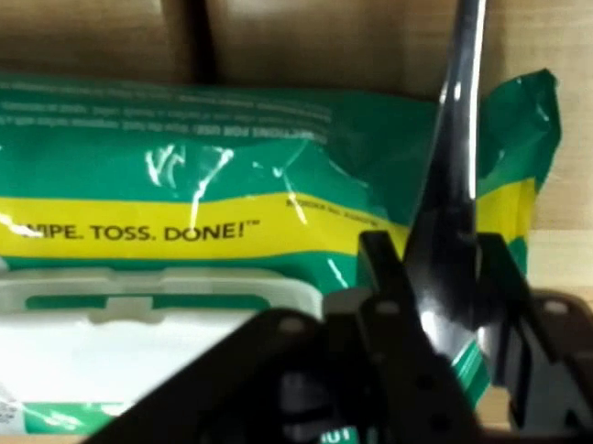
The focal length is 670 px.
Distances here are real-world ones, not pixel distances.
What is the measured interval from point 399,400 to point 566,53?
137 mm

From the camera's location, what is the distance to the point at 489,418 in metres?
0.290

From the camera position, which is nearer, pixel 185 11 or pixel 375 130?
pixel 375 130

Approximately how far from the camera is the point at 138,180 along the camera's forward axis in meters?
0.179

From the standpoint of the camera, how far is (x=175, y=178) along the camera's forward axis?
0.178 meters

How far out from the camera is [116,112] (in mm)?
178

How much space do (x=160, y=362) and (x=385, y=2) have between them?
126 mm

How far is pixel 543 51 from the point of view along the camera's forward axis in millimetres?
191

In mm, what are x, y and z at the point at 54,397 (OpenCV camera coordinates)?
(-82, 60, 233)

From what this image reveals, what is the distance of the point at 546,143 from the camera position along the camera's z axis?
17.1 centimetres

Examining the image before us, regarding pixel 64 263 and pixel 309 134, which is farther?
pixel 64 263

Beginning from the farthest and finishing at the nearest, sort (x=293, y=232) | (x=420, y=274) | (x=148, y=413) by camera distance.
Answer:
(x=293, y=232), (x=420, y=274), (x=148, y=413)

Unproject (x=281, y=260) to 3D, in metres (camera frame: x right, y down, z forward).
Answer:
(-0.004, 0.011, 0.195)

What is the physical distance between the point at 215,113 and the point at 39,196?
5.4 centimetres

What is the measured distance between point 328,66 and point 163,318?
88mm

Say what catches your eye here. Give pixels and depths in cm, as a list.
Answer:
- fork (460, 94): 15.0 cm

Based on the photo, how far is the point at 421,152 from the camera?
17.2 centimetres

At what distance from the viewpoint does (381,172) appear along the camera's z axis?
0.171 meters
